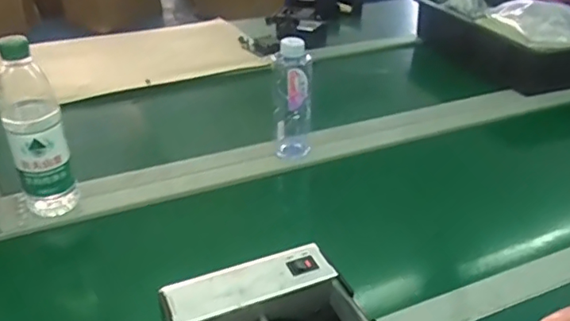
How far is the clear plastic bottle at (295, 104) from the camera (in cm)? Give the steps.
Edge pixels: (293, 36), (289, 158)
Real size: about 17.9 cm
Apparent size = sqrt((293 - 289)^2 + (158 - 36)^2) = 122 px
Focal length: about 540 px
Depth = focal length * real size / apparent size = 540 * 17.9 / 122 = 79.2 cm
